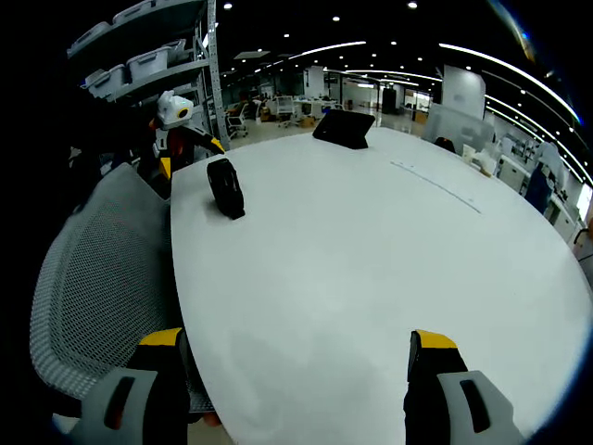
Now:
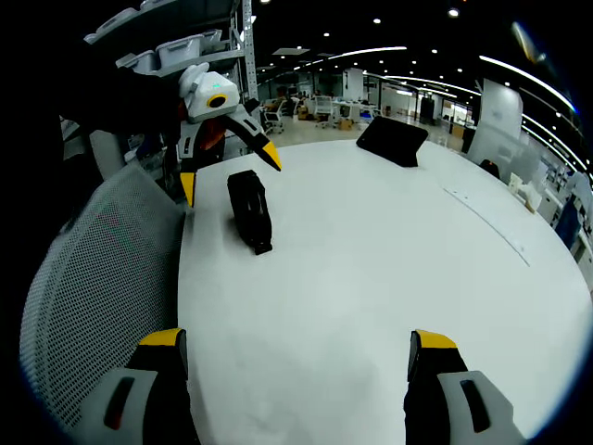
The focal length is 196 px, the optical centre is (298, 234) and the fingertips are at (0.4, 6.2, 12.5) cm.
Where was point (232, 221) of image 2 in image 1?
[211, 202]
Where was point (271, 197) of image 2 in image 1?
[241, 178]
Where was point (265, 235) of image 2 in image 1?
[238, 204]
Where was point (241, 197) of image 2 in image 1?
[218, 176]
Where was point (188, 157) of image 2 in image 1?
[164, 149]
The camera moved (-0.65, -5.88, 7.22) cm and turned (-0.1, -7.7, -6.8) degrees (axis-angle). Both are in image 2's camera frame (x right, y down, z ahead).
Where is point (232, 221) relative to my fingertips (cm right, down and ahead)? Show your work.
In image 1: (211, 202)
Lens distortion: too large to triangulate
Estimated depth ≈ 30.7 cm
Right of the camera ≈ -10.9 cm
Down from the camera ≈ -2.3 cm
Offset = (right, down, depth) - fingertips = (-10.9, -2.3, 30.7) - (0.4, 6.2, 12.5) = (-11.3, -8.5, 18.2) cm
Would closing now pinch that exact spot? no
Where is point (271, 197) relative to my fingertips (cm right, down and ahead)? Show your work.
In image 1: (241, 178)
Lens distortion: too large to triangulate
Estimated depth ≈ 35.5 cm
Right of the camera ≈ -5.1 cm
Down from the camera ≈ -6.8 cm
Offset = (right, down, depth) - fingertips = (-5.1, -6.8, 35.5) - (0.4, 6.2, 12.5) = (-5.5, -13.0, 23.0) cm
Would closing now pinch that exact spot? no
